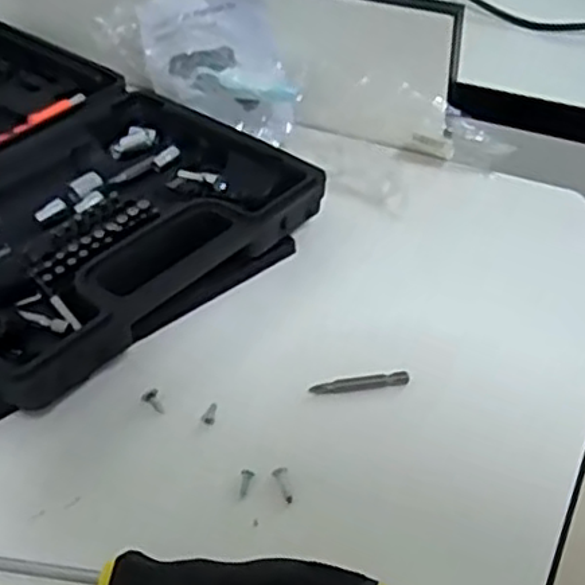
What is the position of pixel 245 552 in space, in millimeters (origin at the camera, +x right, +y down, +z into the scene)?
(-19, 108, 307)

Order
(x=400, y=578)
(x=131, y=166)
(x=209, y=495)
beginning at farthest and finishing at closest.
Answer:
(x=131, y=166) > (x=209, y=495) > (x=400, y=578)

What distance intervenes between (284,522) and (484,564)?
8.6 cm

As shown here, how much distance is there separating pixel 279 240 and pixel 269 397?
0.102 meters

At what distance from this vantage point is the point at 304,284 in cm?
43.1

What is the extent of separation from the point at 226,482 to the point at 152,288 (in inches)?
4.15

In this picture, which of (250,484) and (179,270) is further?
(179,270)

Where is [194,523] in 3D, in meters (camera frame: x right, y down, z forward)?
(-0.041, 0.098, 0.316)

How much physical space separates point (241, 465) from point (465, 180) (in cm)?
25.2

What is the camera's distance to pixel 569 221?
456 mm

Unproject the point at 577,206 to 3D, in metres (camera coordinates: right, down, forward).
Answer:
(0.178, -0.052, 0.467)

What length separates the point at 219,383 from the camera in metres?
0.373

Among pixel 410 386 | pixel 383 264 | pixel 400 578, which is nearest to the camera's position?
pixel 400 578

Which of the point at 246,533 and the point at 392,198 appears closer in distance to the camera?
the point at 246,533

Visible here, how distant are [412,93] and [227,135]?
11.8cm

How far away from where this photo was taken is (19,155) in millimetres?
471

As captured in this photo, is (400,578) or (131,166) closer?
(400,578)

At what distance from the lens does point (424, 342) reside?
1.257 ft

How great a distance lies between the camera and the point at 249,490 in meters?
0.325

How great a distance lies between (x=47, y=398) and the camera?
34.9cm

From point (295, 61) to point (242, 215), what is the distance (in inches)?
5.90

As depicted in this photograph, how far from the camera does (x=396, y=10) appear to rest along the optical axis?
1.553ft

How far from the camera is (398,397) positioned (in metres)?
0.362
